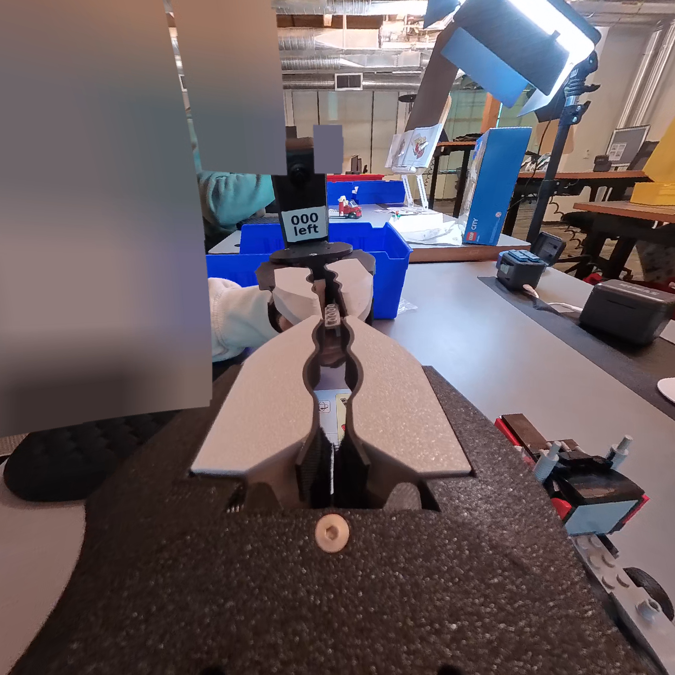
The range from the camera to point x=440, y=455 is 6.8 cm.
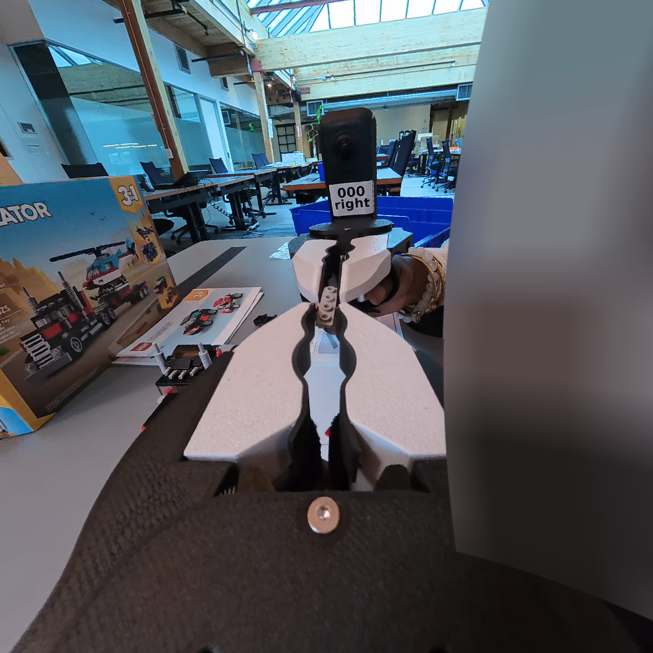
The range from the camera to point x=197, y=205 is 317.4 cm.
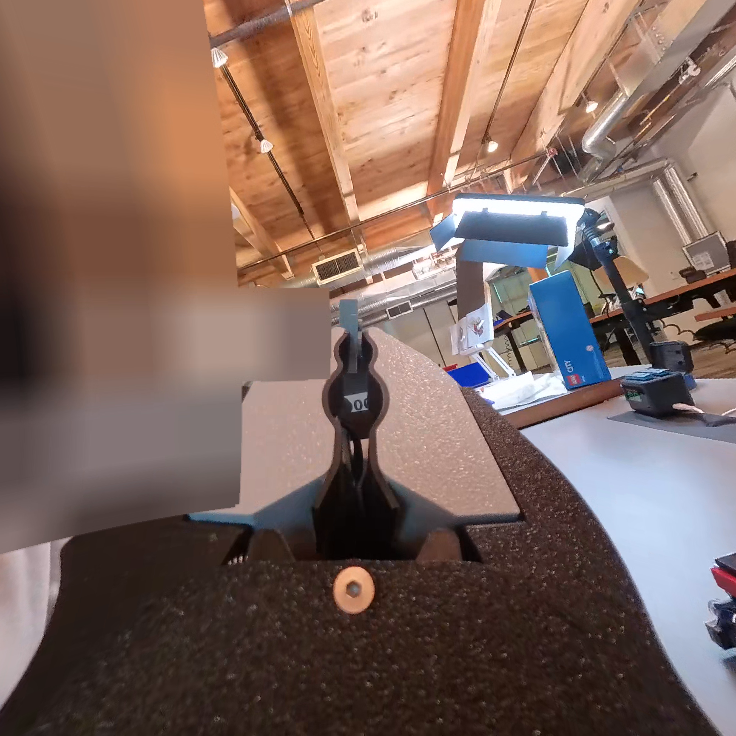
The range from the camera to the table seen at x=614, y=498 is 31.5 cm.
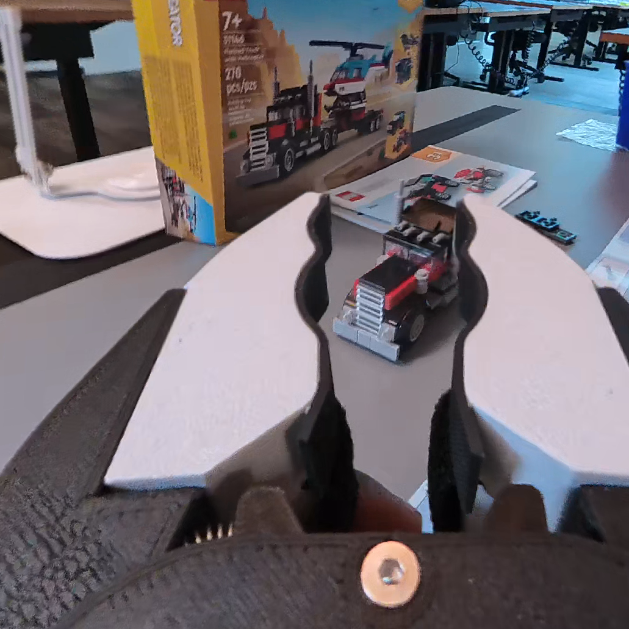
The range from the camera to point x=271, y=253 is 10.4 cm.
